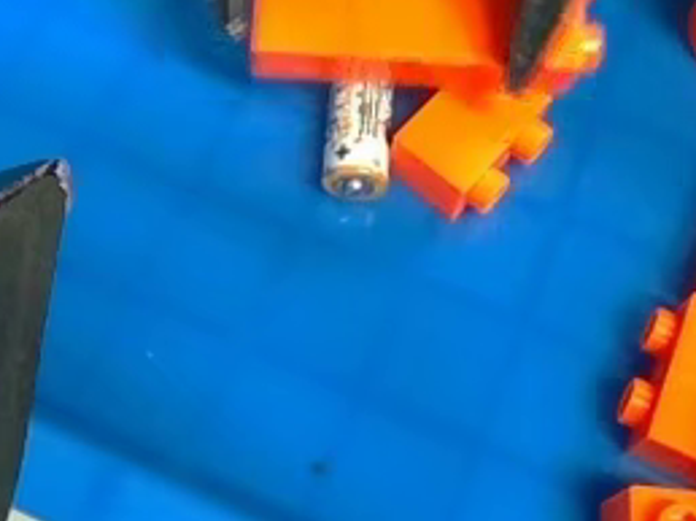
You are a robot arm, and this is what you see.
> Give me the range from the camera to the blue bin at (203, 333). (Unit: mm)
204 mm
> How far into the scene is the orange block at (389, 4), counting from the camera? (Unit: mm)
200 mm
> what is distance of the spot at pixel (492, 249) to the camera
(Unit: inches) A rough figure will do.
8 in
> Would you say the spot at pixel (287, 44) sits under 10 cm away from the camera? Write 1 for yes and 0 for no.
0
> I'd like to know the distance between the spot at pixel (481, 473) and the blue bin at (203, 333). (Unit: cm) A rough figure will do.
6 cm
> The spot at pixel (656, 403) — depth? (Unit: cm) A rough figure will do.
19 cm
